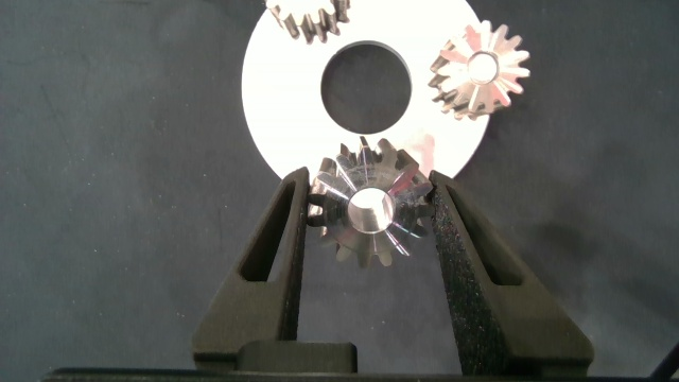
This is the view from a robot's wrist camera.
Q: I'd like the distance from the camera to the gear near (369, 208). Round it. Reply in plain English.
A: About 0.11m.
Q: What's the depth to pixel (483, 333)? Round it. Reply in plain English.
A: Pixel (483, 333) sits about 0.08m away.
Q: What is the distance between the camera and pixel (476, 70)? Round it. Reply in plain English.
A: 0.16m, roughly.
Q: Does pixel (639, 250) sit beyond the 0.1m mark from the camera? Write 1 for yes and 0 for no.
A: 1
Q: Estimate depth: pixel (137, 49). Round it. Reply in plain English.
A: About 0.19m from the camera.
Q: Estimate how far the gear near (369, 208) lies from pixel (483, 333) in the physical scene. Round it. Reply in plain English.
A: Approximately 0.05m.
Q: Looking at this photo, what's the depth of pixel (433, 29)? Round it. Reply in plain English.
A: Its depth is about 0.18m.
